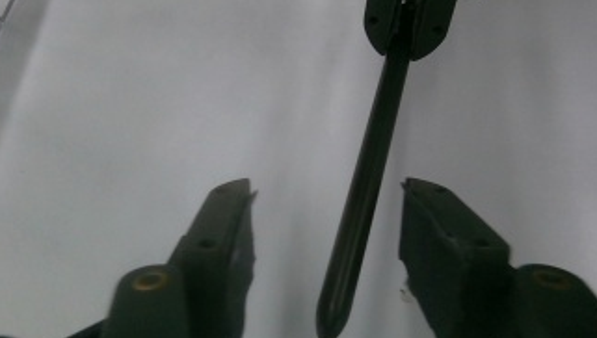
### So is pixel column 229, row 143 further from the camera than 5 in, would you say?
yes

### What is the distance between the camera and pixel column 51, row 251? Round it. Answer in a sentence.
The distance from the camera to pixel column 51, row 251 is 15 cm.

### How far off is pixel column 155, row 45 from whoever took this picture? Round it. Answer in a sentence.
The distance between the lens and pixel column 155, row 45 is 19 cm.

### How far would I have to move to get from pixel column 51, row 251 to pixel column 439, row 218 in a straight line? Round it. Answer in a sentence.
A straight line from pixel column 51, row 251 to pixel column 439, row 218 would be 15 cm long.

